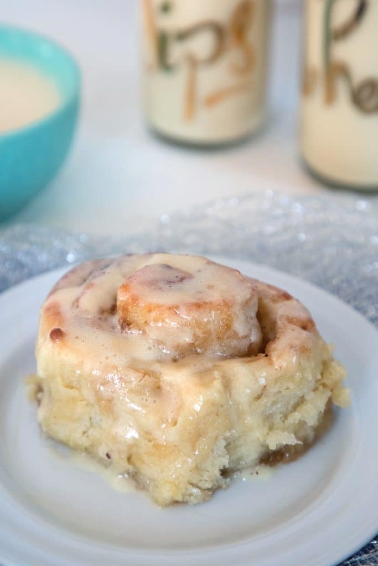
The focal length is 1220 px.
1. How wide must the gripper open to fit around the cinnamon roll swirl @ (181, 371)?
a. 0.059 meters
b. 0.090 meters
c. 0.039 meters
b.
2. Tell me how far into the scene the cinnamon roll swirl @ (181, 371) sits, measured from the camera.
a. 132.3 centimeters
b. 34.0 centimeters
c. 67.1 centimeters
b.
